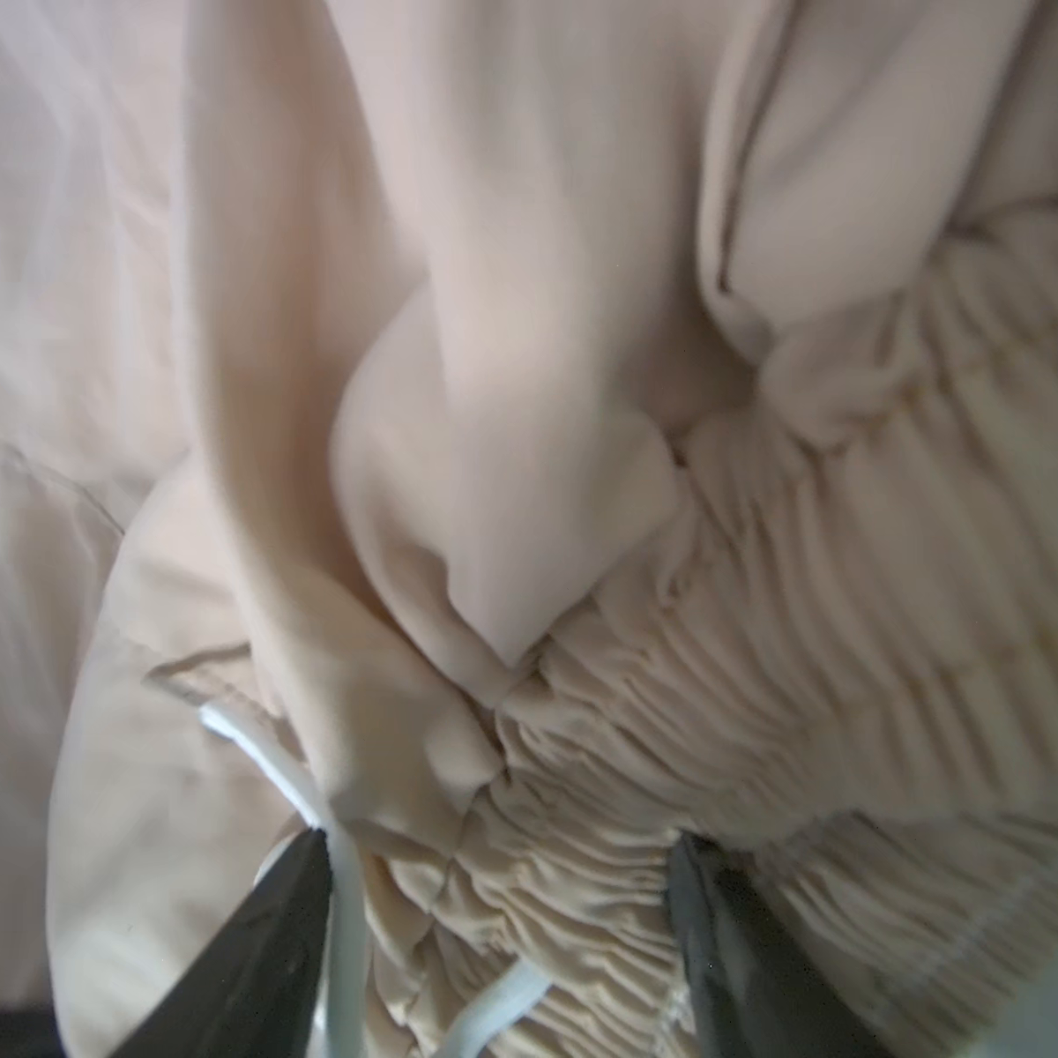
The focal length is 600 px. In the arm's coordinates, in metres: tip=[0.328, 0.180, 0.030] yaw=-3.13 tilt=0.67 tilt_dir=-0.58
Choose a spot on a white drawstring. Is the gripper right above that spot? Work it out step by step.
White drawstring: at (510, 997)
Going straight down, the gripper lands at: (502, 855)
Gap right in the picture ~ 0.001 m
Gap up in the picture ~ -0.024 m
Picture right, in the arm's axes = (cos(yaw), sin(yaw)) = (cos(-3.13), sin(-3.13)) = (-1.000, -0.012)
Picture up, in the arm's axes = (-sin(yaw), cos(yaw)) = (0.012, -1.000)
Move = gap right * picture right + gap up * picture up = 0.001 * (-1.000, -0.012) + (-0.024) * (0.012, -1.000) = (-0.001, 0.024) m
Goal = tip + move = (0.328, 0.180) + (-0.001, 0.024) = (0.327, 0.204) m
Length of the move = sqrt((-0.001)**2 + 0.024**2) = 0.024 m
Lined up (within 0.02 m)? 0.024 >= 0.02, so no
